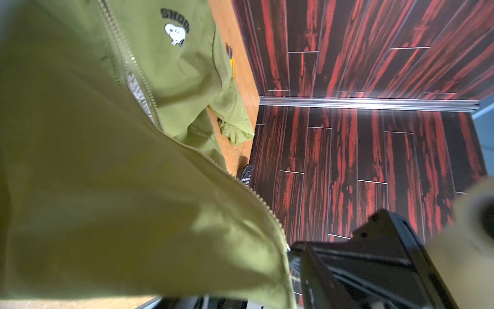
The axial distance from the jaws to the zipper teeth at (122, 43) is one hundred seventy-five millimetres.
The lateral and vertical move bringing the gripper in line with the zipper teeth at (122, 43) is one hundred fifty-one millimetres to the left and one hundred nine millimetres up.
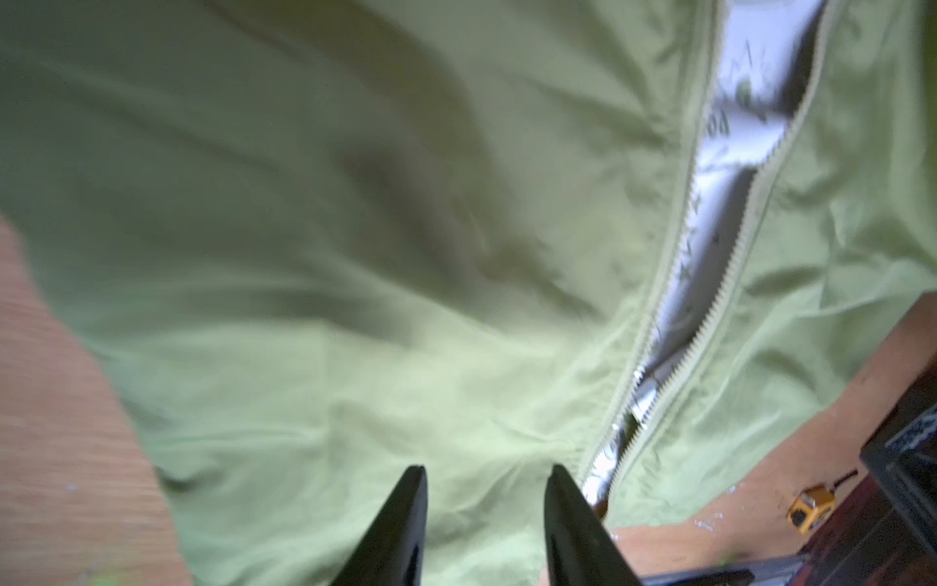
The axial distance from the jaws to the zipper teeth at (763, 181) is ninety-eight millimetres.
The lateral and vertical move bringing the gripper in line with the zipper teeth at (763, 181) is one hundred thirty-four millimetres to the right and sixty-five millimetres up.
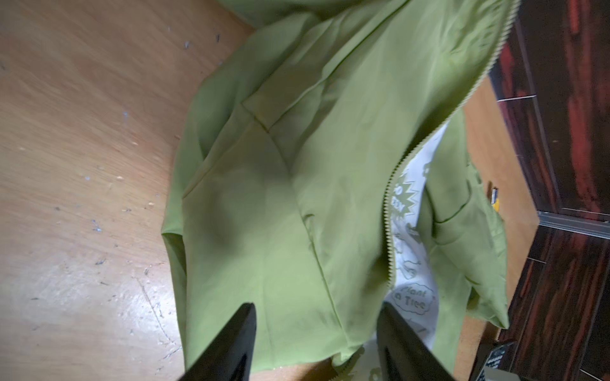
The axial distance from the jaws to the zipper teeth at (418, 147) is one hundred forty-two millimetres.
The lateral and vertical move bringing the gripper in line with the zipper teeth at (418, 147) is one hundred three millimetres to the right and thirty-three millimetres up.
